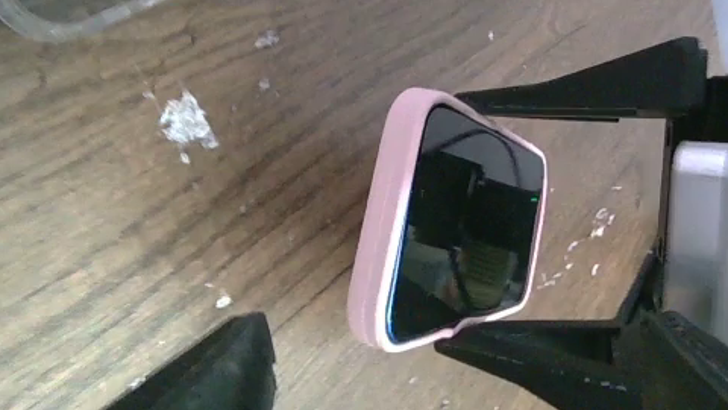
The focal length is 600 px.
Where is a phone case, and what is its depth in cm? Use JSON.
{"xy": [387, 207], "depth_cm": 16.1}
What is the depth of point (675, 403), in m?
0.079
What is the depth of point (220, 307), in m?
0.191
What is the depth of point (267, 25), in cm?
21.2
